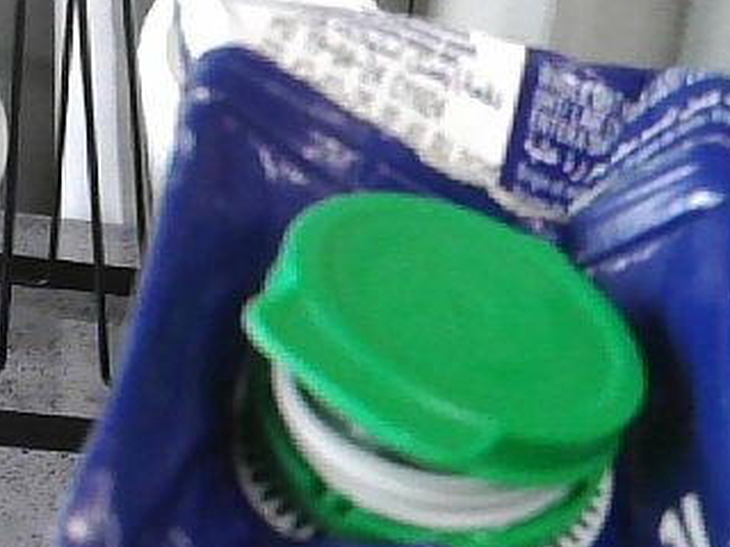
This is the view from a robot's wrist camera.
* **the point at (x=352, y=349) z-depth:** 7.7 centimetres.
* **further back: the point at (x=71, y=215) or the point at (x=518, y=133):** The point at (x=71, y=215).
* **farther of the point at (x=140, y=245) and the point at (x=263, y=215):** The point at (x=140, y=245).
* **the point at (x=263, y=215) / the point at (x=352, y=349) distance:** 2.5 centimetres.
* **camera-to-point at (x=585, y=482) distance:** 8.1 centimetres.
* **depth to the point at (x=655, y=374):** 9.3 centimetres.
* **Euclidean the point at (x=518, y=133)–the point at (x=140, y=245):** 45.1 centimetres.
* **the point at (x=655, y=374) to the point at (x=585, y=482) dist:** 1.5 centimetres.
